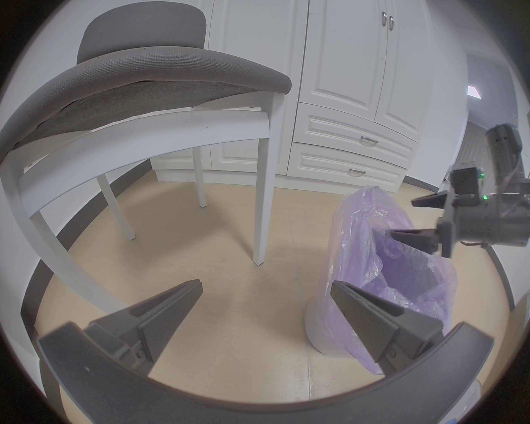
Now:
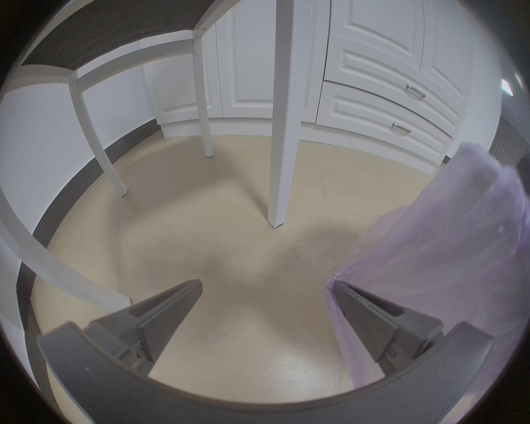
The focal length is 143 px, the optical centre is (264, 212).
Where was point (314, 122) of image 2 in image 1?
[285, 174]
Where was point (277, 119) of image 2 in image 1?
[257, 212]
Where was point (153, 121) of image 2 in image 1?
[146, 163]
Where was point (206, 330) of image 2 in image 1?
[220, 335]
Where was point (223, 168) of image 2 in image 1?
[216, 219]
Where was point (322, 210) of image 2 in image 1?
[290, 250]
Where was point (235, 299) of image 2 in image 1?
[237, 313]
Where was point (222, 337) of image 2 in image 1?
[231, 338]
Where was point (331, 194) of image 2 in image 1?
[297, 236]
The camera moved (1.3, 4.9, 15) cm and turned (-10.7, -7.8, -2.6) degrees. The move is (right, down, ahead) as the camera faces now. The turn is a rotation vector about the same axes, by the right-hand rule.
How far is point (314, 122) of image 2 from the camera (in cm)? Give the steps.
Match in image 1: (285, 174)
Lens distortion: too large to triangulate
Estimated depth ≈ 51.8 cm
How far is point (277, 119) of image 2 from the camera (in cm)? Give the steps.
Match in image 1: (257, 212)
Lens distortion: too large to triangulate
Estimated depth ≈ 14.4 cm
